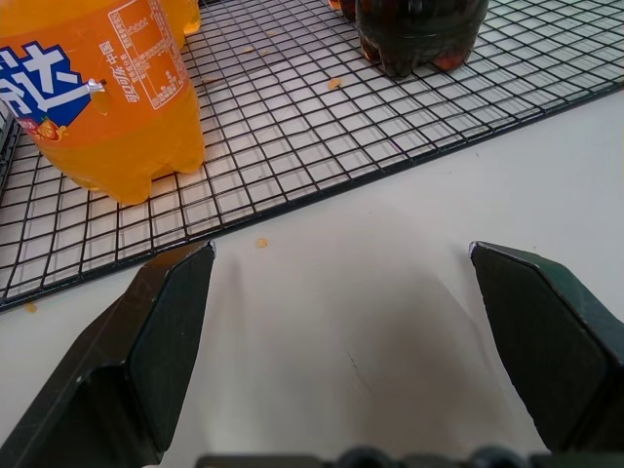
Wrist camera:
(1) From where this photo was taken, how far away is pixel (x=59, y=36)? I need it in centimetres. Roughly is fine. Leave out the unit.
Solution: 12
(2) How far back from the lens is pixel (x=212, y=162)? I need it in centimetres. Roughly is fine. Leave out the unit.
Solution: 18
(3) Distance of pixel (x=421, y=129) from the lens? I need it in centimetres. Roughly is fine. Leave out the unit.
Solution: 18
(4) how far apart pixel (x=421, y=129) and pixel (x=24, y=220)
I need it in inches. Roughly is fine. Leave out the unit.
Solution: 7
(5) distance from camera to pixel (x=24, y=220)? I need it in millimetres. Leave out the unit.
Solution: 174
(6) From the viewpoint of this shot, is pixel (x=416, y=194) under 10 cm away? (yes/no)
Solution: no
